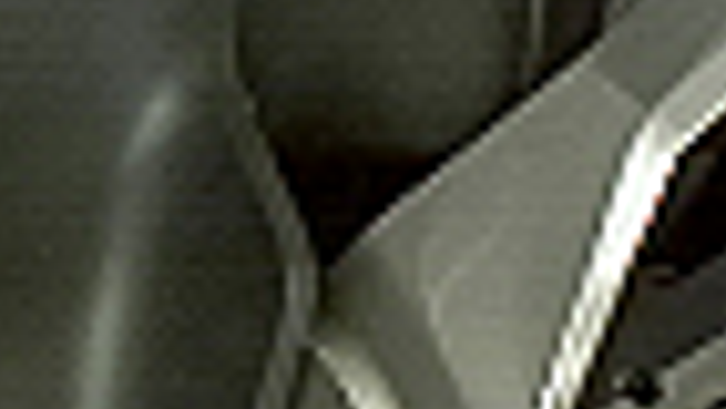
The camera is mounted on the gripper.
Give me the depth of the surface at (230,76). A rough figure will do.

253 mm

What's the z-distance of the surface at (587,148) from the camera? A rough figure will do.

223 mm

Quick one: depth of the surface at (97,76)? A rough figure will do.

230 mm

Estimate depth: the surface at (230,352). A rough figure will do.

245 mm

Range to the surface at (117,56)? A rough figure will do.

232 mm

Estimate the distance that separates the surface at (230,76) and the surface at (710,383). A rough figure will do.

143 mm

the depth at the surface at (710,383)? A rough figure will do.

224 mm

